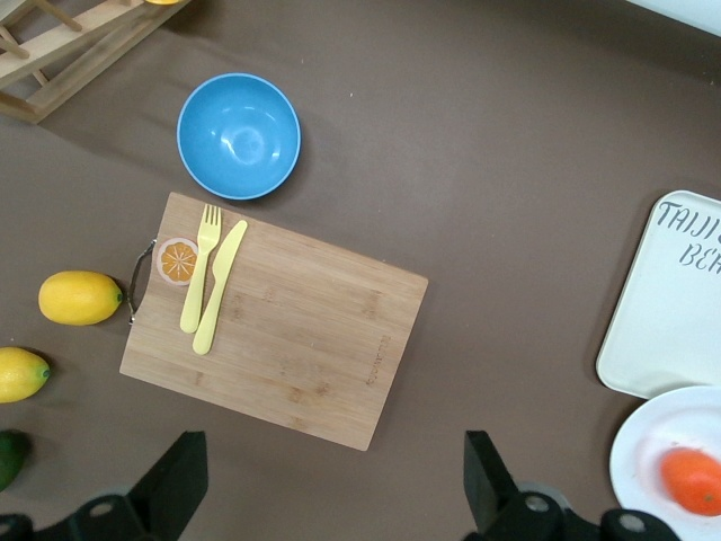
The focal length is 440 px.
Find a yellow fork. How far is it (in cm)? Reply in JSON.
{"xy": [199, 269], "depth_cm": 52.7}
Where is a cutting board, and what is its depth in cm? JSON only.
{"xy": [305, 339], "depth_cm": 54.6}
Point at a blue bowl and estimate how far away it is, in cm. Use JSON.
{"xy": [239, 135], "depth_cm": 51.8}
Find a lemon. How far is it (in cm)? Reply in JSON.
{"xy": [79, 298], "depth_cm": 49.6}
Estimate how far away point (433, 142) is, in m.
0.537
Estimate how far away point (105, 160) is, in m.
0.531
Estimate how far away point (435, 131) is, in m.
0.535
